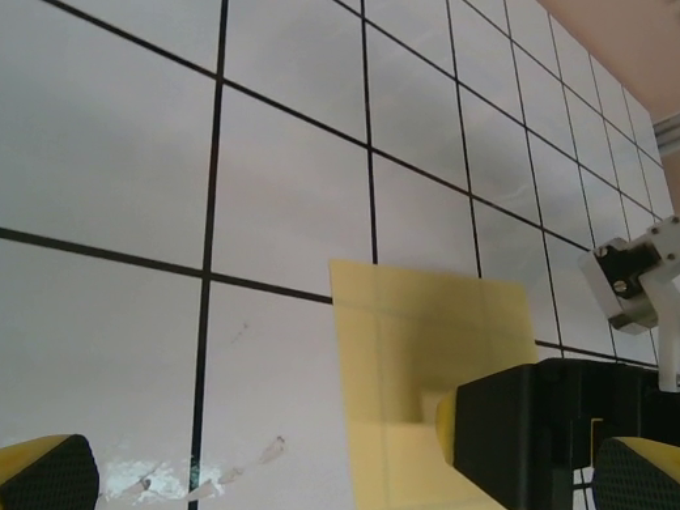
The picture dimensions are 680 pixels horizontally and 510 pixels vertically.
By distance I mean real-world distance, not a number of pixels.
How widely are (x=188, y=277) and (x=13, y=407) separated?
7.6 centimetres

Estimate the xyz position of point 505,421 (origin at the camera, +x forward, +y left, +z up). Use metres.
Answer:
(0.216, -0.070, -0.070)

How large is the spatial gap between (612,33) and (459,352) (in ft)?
1.76

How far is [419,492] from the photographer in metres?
0.26

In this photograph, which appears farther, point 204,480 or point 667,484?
point 204,480

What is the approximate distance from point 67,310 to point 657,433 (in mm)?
229

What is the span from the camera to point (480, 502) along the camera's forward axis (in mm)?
287

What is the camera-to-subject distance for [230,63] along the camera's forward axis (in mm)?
260

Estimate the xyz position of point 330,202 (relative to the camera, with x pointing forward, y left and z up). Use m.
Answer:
(0.277, 0.005, 0.028)

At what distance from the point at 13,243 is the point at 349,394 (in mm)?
155

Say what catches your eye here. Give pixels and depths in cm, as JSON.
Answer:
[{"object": "sheet", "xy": [432, 348], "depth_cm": 29.8}]

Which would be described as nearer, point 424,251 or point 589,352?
point 424,251

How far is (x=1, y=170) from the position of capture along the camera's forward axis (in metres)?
0.18

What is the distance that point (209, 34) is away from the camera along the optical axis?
25.6 centimetres

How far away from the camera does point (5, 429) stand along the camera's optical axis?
155mm

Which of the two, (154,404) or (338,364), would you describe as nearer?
(154,404)

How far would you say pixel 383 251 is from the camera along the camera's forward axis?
0.29 metres

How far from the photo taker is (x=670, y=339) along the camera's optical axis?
0.22 m
